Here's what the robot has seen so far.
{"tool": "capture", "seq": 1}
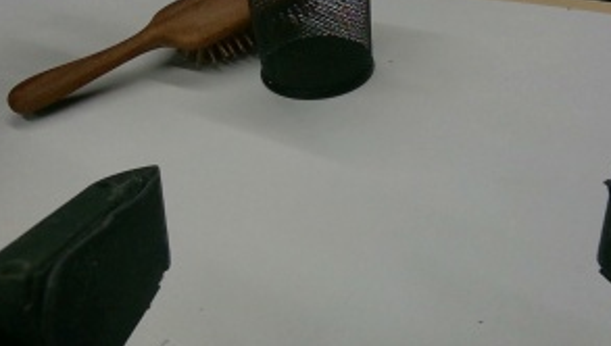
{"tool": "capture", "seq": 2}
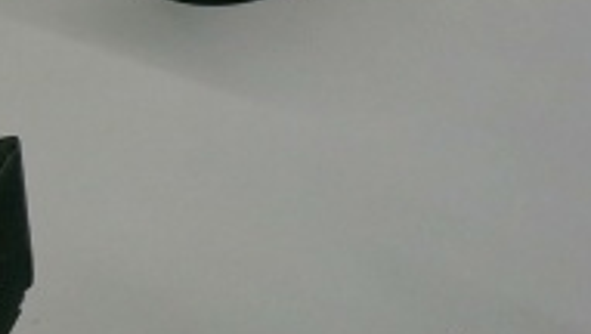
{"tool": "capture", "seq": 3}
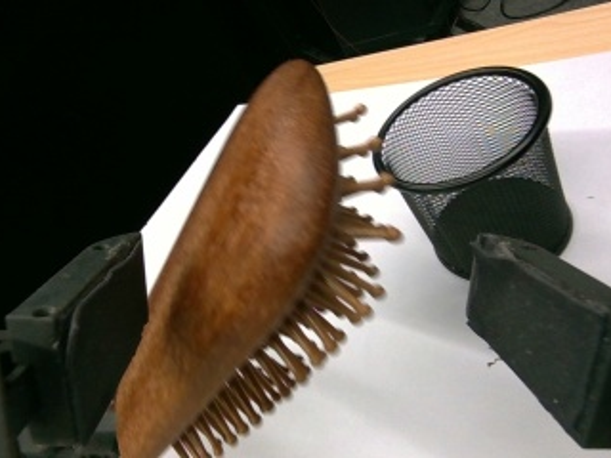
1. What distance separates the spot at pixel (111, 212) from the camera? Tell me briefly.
Somewhere near 128.6 centimeters.
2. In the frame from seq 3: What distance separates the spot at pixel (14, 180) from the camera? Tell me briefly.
Maybe 106.4 centimeters.
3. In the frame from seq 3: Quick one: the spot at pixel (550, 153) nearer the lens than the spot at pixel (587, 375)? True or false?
false
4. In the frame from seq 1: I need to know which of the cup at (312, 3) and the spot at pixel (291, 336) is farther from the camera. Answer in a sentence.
The farther one is the cup at (312, 3).
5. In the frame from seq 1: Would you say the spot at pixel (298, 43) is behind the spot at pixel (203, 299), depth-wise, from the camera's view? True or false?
true
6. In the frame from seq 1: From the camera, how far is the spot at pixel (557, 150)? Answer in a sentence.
Its depth is about 23.6 centimeters.
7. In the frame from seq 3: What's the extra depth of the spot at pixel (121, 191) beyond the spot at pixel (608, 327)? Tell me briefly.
123.7 centimeters more distance.
